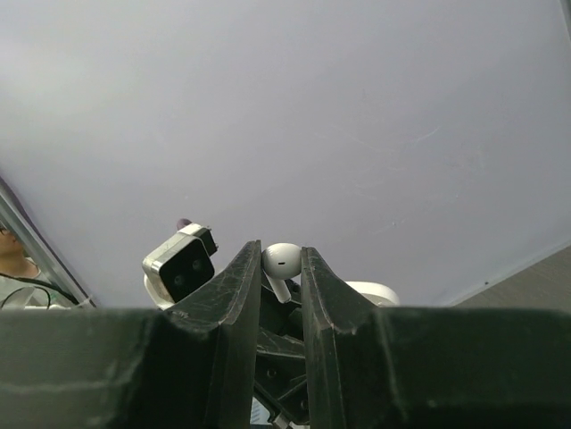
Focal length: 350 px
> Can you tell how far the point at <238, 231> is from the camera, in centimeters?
65.4 centimeters
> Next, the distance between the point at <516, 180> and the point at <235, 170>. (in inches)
21.1 inches
